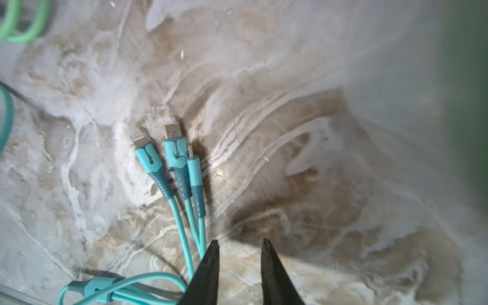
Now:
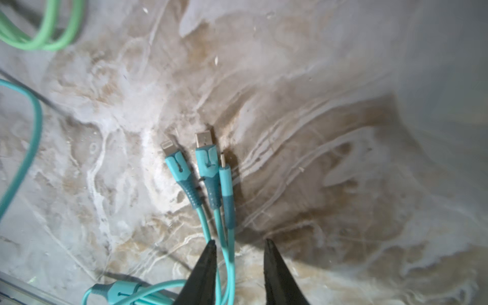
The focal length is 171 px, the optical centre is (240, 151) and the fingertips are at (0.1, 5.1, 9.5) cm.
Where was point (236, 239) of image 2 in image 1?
[208, 229]
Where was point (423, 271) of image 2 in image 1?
[380, 254]
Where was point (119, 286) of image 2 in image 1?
[96, 282]
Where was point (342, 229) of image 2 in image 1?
[306, 217]
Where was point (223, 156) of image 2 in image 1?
[190, 147]
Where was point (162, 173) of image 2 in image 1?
[136, 166]
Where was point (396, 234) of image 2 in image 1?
[354, 219]
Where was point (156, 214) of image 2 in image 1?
[131, 207]
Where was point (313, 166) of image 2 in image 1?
[276, 156]
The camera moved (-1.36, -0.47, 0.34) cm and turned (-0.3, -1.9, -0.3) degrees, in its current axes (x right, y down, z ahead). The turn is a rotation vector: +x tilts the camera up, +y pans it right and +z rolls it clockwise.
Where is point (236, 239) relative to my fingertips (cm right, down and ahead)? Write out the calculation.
Match in image 1: (208, 229)
Lens distortion: small
With the camera's turn undone = (208, 229) rotated by (0.3, 1.9, 0.3) degrees = (214, 227)
Parallax in x = 214 − 236 = -22 px
Pixels from centre = 214 − 240 = -26 px
Depth = (focal length × move right − pixels from centre × move ahead) ÷ parallax = (171 × (-1.36) − (-26) × 0.34) ÷ (-22) = (-232.56 − (-8.84)) ÷ (-22) = -223.72 ÷ (-22) = 10.2 cm
Right of the camera ≈ -0.3 cm
Down from the camera ≈ 4.9 cm
From the fingertips = (right, down, depth) − fingertips = (-0.3, 4.9, 10.2) − (0.1, 5.1, 9.5) = (-0.4, -0.2, 0.7) cm
If I closed now, would that point be between the fingertips? maybe
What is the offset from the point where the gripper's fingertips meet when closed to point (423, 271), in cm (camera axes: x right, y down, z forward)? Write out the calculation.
Match in image 1: (380, 254)
Lens distortion: small
With the camera's turn undone = (380, 254) rotated by (0.3, 1.9, 0.3) degrees = (389, 256)
Parallax in x = 389 − 423 = -34 px
Pixels from centre = 389 − 240 = 149 px
Depth = (focal length × move right − pixels from centre × move ahead) ÷ parallax = (171 × (-1.36) − 149 × 0.34) ÷ (-34) = (-232.56 − 50.66) ÷ (-34) = -283.22 ÷ (-34) = 8.3 cm
Right of the camera ≈ 8.9 cm
Down from the camera ≈ 5.5 cm
From the fingertips = (right, down, depth) − fingertips = (8.9, 5.5, 8.3) − (0.1, 5.1, 9.5) = (8.8, 0.4, -1.2) cm
If I closed now, would that point be between the fingertips? no
